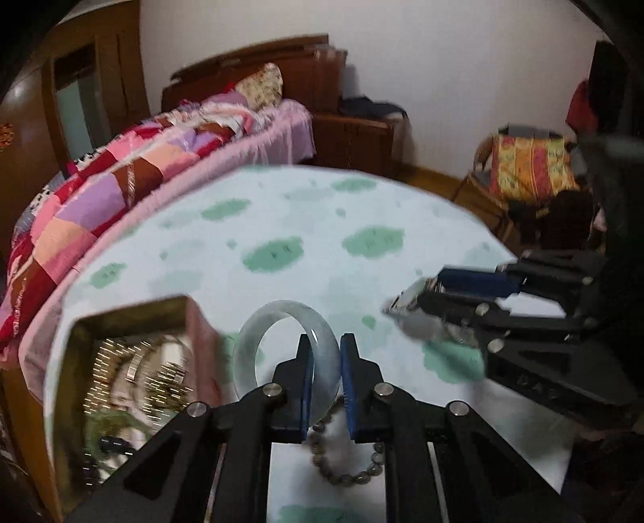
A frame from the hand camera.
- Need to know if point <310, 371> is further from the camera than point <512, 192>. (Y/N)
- N
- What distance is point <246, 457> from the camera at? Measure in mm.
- around 47 millimetres
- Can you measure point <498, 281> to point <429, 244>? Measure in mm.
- around 138 millimetres
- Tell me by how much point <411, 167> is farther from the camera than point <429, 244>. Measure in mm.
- around 1417 millimetres
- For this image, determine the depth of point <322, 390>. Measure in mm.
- around 106 millimetres
